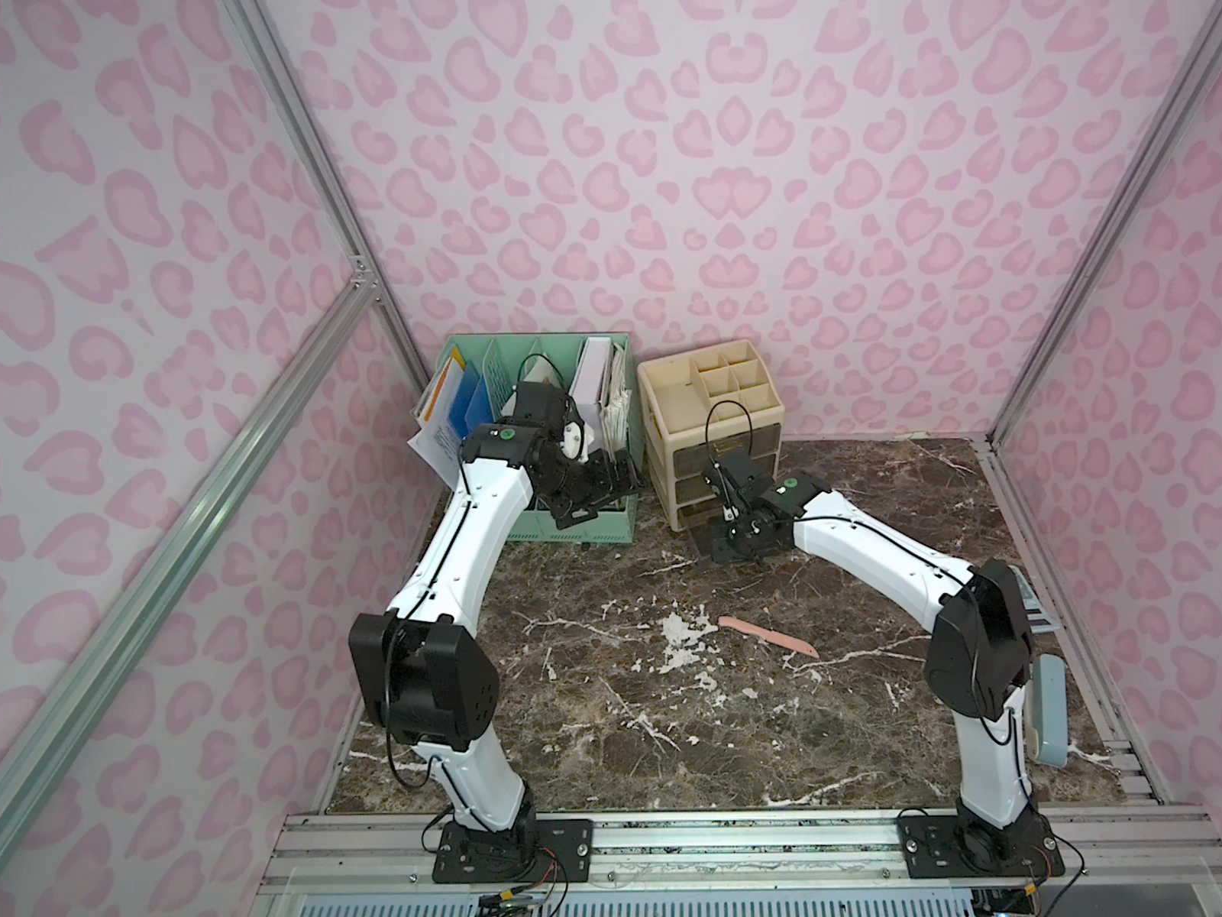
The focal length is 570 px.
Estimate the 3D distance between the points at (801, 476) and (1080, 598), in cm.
70.7
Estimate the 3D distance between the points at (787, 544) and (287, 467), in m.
0.699
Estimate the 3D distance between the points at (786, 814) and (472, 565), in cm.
56.5
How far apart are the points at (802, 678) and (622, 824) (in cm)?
33.5
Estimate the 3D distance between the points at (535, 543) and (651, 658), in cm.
32.1
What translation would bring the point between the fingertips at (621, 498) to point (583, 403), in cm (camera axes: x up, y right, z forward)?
15.5, -7.6, 10.0
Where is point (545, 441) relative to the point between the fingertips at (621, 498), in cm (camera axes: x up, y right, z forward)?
6.6, -5.2, -22.9
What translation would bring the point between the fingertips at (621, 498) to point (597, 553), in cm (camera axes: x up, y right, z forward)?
-10.6, -7.1, 21.0
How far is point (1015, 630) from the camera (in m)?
0.530
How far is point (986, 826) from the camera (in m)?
0.644
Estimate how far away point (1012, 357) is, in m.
1.124
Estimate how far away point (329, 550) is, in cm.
88.9
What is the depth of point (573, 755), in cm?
83.5
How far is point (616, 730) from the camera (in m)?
0.856
